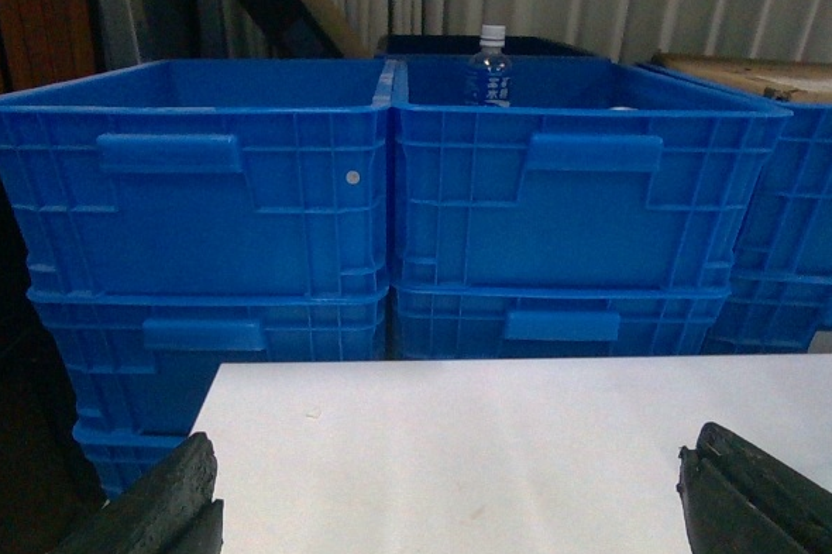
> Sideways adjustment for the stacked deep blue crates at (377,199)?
2.6 cm left.
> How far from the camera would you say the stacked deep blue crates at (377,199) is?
46.4 cm.
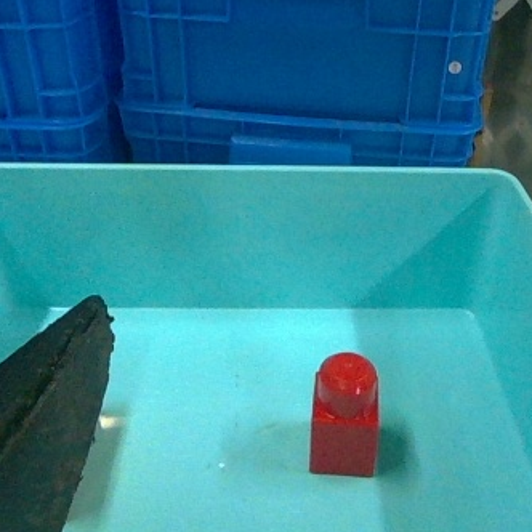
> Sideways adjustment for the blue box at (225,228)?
6.5 cm left.
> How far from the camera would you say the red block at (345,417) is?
28.4 cm.
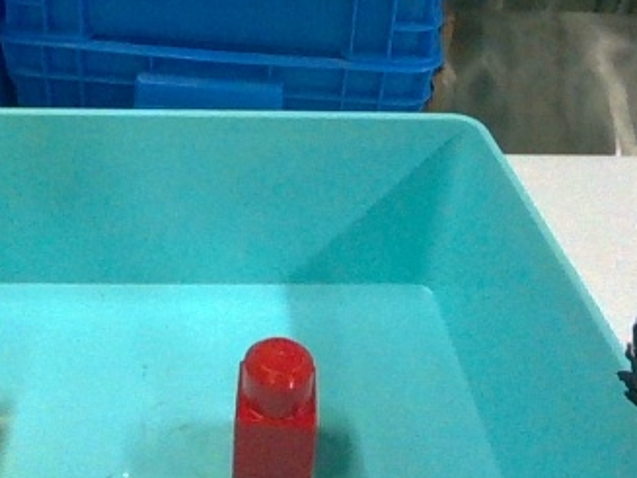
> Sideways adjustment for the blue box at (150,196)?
5.5 cm left.
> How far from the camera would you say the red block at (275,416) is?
28.4 cm.
